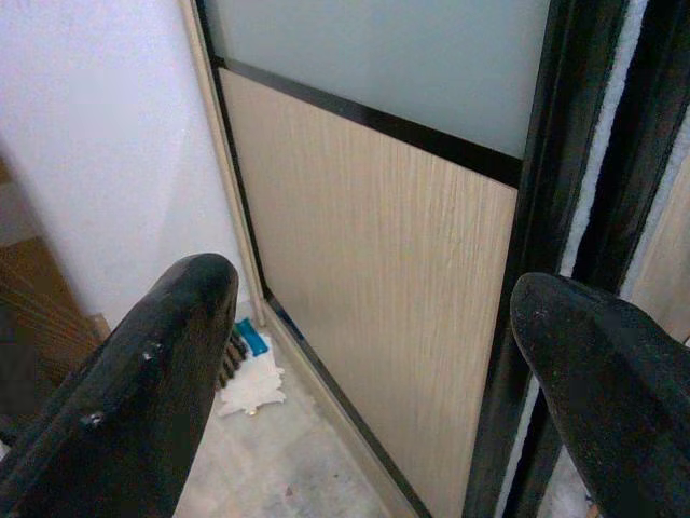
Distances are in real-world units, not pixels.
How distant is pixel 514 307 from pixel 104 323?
115.2cm

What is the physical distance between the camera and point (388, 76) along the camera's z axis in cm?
39.8

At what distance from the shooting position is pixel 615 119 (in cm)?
23.8

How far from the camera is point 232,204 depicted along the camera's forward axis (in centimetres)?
105.2

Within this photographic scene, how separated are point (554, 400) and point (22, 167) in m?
1.037

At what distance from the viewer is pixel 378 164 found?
0.450 meters

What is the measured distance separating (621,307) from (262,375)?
107.2cm

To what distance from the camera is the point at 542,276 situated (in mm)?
92

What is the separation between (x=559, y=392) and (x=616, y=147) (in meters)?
0.214

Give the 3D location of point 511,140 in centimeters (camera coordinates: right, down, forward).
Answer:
(11.1, -8.2, 29.9)

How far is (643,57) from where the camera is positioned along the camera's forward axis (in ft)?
0.705

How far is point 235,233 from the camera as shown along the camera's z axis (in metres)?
1.131

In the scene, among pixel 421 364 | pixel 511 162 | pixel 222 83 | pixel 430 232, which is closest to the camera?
pixel 511 162

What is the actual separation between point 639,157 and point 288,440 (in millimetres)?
871

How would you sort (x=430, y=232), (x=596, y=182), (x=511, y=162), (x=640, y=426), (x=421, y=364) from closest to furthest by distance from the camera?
(x=640, y=426)
(x=596, y=182)
(x=511, y=162)
(x=430, y=232)
(x=421, y=364)

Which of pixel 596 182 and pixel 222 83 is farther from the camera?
pixel 222 83

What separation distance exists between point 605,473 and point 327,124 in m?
0.498

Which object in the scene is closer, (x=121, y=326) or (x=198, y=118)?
(x=121, y=326)

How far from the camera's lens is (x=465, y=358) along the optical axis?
433 millimetres

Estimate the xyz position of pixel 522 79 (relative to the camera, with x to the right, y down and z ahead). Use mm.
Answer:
(109, -114, 275)

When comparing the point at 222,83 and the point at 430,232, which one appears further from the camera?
the point at 222,83

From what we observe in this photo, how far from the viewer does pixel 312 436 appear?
3.050 ft

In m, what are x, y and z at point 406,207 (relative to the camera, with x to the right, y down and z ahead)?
(0.056, -0.051, 0.429)
